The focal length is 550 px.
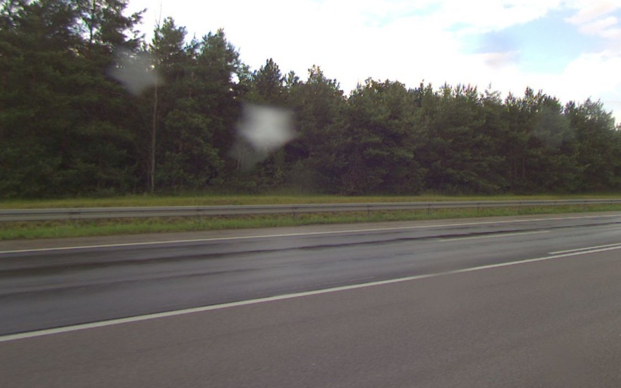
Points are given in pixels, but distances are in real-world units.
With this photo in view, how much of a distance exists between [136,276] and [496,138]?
4129cm

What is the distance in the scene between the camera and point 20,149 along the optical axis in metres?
24.1

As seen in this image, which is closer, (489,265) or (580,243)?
(489,265)

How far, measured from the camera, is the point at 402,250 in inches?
492

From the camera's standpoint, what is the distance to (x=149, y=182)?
102 ft

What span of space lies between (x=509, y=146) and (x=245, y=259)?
44608mm

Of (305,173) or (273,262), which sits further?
(305,173)

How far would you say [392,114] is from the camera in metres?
37.1

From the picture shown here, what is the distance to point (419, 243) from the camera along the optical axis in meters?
14.0

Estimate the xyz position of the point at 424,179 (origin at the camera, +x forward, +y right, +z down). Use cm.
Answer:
(4234, 879, -110)

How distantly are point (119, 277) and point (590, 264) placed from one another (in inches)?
339

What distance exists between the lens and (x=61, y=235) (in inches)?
616

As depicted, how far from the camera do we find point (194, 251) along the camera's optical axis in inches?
486

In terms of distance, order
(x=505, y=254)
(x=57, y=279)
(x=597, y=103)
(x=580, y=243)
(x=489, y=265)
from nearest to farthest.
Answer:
(x=57, y=279)
(x=489, y=265)
(x=505, y=254)
(x=580, y=243)
(x=597, y=103)

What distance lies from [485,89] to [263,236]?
36.9 meters

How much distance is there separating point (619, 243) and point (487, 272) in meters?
7.18

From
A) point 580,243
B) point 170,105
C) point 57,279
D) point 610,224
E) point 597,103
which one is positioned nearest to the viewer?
point 57,279

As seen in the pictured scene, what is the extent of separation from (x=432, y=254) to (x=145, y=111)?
23672mm

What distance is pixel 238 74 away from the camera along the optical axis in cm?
3099

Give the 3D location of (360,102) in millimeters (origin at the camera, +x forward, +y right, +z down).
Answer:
(37570, 3424, -6038)

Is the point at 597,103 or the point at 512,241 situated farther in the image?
the point at 597,103

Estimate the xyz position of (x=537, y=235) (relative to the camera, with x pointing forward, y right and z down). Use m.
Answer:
(16.58, 6.91, 1.22)

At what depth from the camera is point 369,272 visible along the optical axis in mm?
9443
